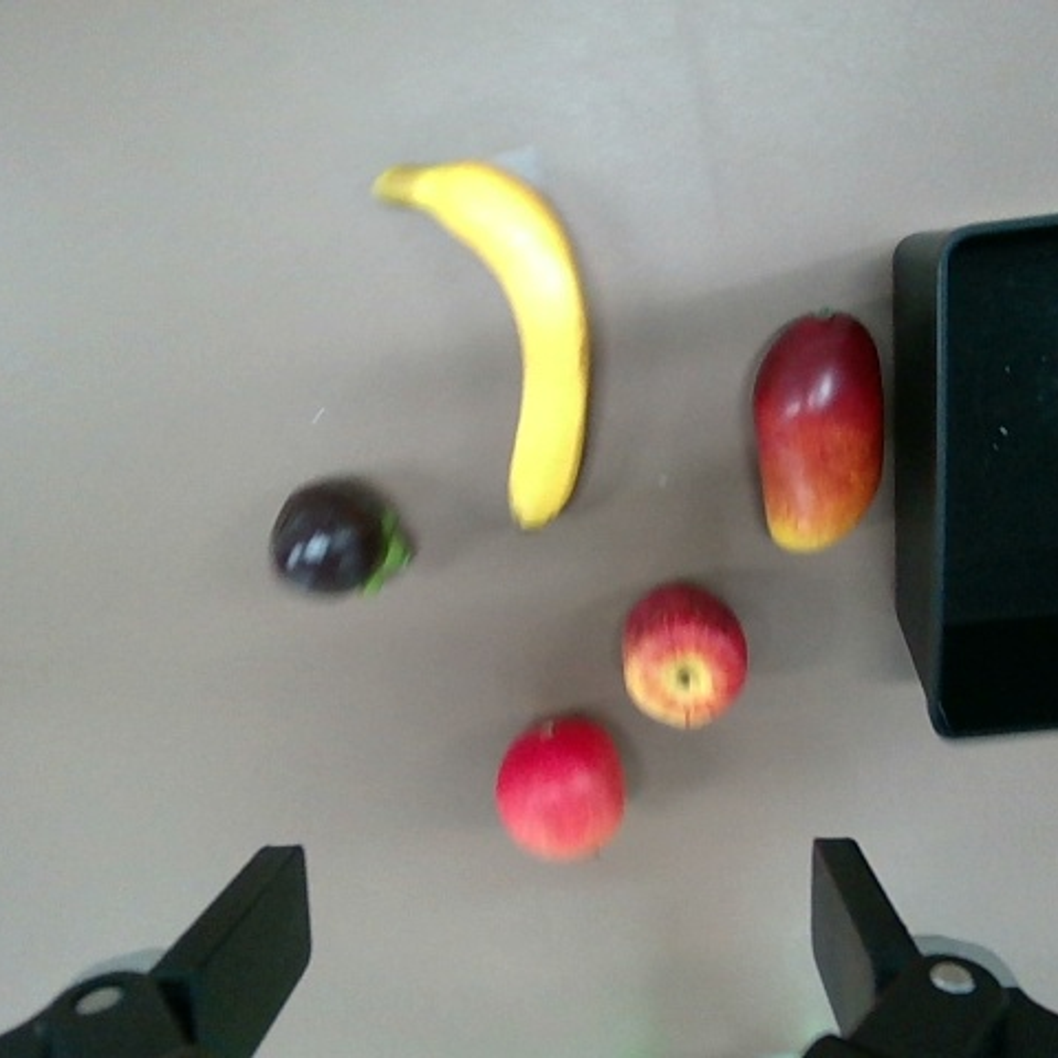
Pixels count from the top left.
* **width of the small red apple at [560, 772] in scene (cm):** 7.3
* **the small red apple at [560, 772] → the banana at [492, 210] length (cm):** 29.8
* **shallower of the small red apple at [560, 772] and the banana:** banana
